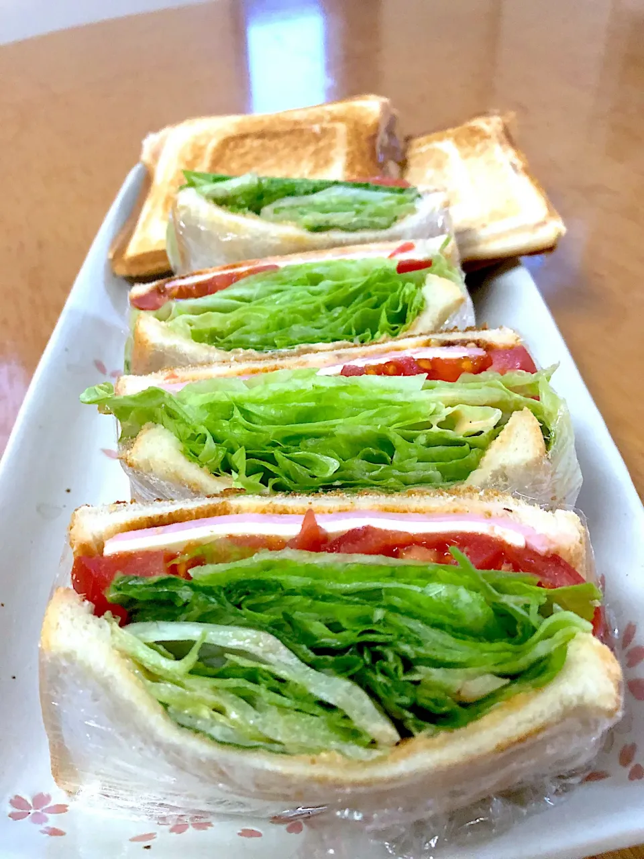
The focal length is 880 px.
> wondering how long the toasted bread slice located at (268,782) is
I need it in centimetres.
Roughly 11 cm at its longest.
> What's the range from the camera to the toasted bread slice located at (268,782) (centimetres)?
Somewhere near 18 cm.
> Measure longest side of the sandwich located at (324,653). I need it in centimetres.
Roughly 11 cm.
